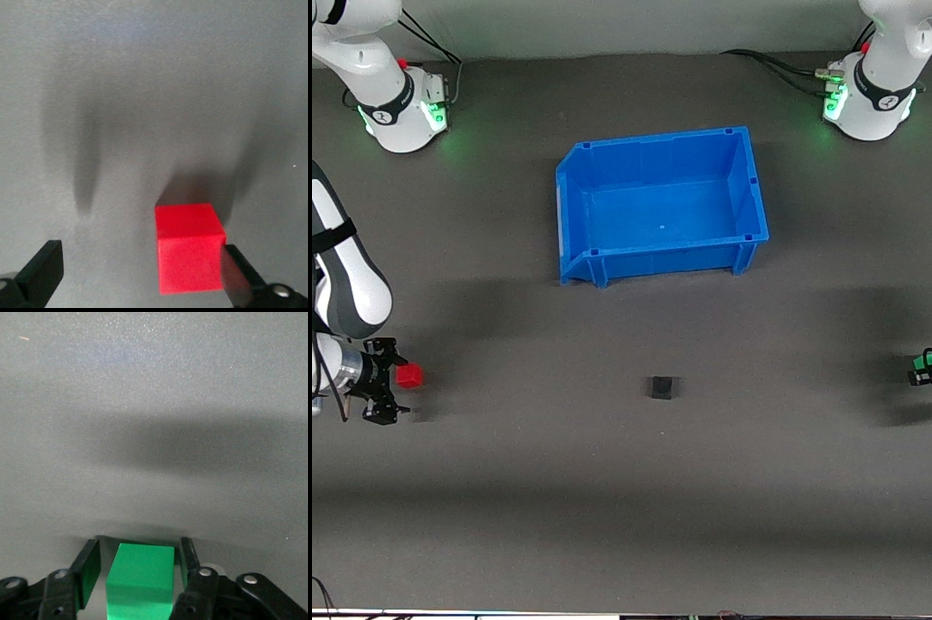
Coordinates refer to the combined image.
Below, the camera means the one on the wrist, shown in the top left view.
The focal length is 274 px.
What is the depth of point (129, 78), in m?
0.141
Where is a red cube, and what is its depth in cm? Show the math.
Location: (188, 248)
Endpoints: (189, 204), (194, 292)
Apparent size = √((194 − 189)² + (292 − 204)²) = 88 px
Actual size ≈ 4.7 cm
Depth = focal length × actual size ÷ apparent size = 274 × 4.7 ÷ 88 = 14.6 cm
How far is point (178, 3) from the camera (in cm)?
13.0
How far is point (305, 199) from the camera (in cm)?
16.6
